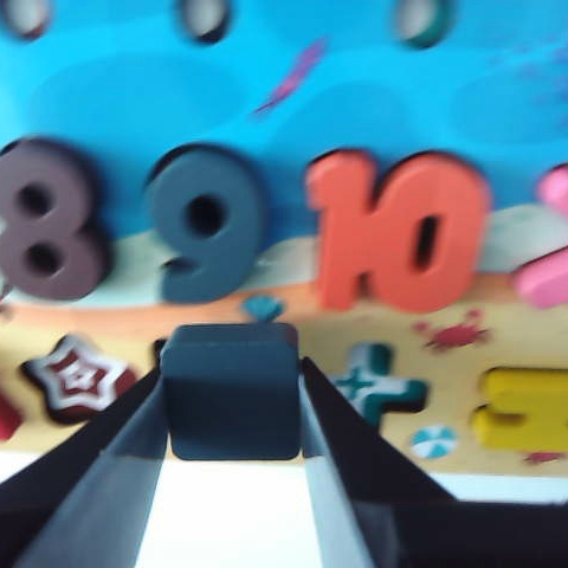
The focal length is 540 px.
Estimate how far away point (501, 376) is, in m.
0.155
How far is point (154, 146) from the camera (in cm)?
13.1
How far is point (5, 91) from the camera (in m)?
0.126
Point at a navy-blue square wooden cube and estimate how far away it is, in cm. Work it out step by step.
Location: (230, 375)
Edge pixels: (228, 325), (231, 460)
Span in the image = sqrt((231 - 228)^2 + (460 - 325)^2) = 135 px
Physical span ≈ 3.0 cm
Distance from the camera = focal length * physical span / span in the image = 540 * 3.0 / 135 = 12.0 cm
